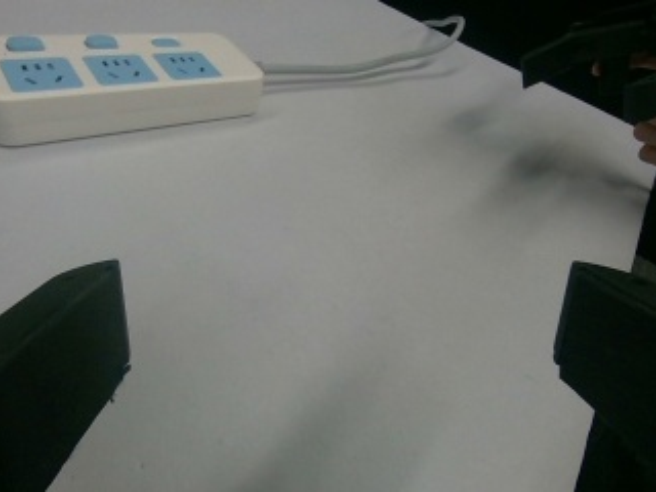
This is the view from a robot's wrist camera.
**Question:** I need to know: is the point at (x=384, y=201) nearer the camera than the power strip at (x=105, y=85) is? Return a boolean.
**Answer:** False

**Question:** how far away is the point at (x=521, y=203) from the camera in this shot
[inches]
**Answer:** ~13.2 in.

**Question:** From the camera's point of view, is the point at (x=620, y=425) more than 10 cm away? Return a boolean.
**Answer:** False

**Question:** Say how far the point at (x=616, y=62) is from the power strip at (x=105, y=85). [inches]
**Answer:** ~13.6 in.

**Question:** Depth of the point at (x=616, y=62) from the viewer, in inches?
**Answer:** ~13.0 in.

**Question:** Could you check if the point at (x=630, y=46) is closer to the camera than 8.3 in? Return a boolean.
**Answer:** False

